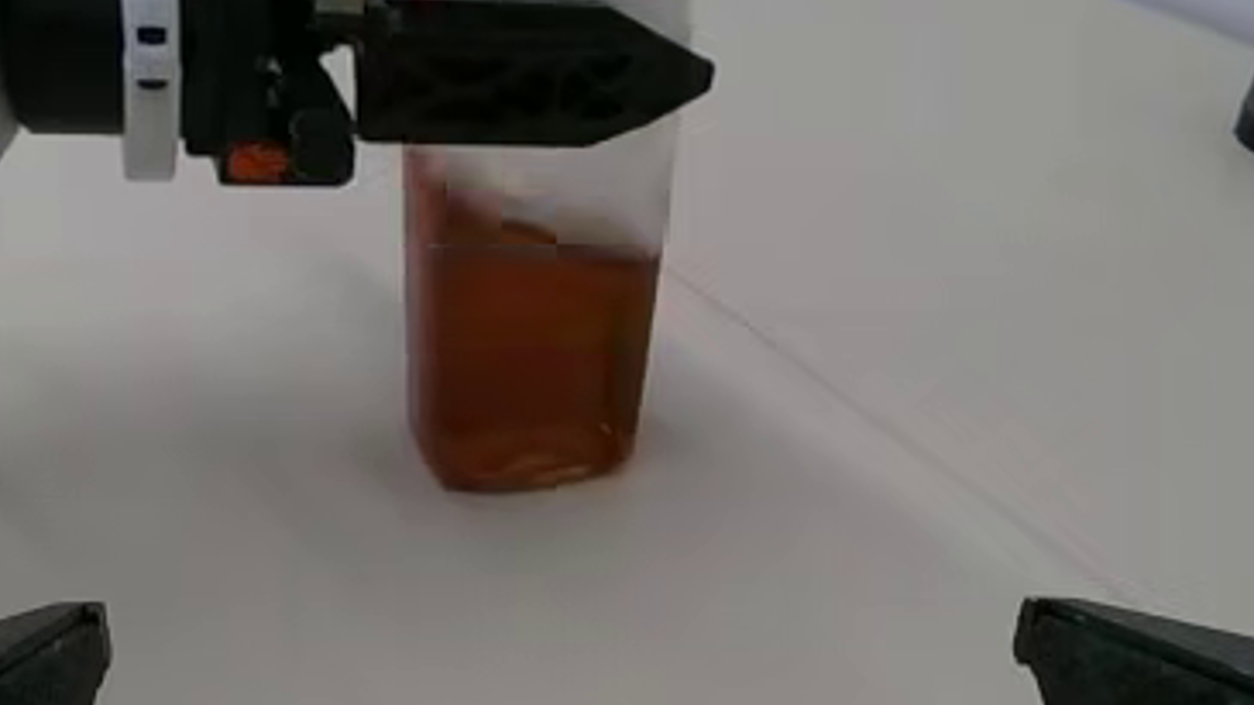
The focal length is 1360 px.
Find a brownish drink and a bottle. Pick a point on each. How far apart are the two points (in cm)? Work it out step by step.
Brownish drink: at (527, 321), depth ≈ 31.6 cm
Bottle: at (534, 242), depth ≈ 30.1 cm
Difference in the image plane ≈ 1.5 cm
Depth difference = 31.6 - 30.1 = 1.5 cm
Straight-line distance = √(difference in the image plane² + depth difference²) = √(1.5² + 1.5²) = 2.1 cm
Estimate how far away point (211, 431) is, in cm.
37.5
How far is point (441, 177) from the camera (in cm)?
29.1
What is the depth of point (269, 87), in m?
0.282
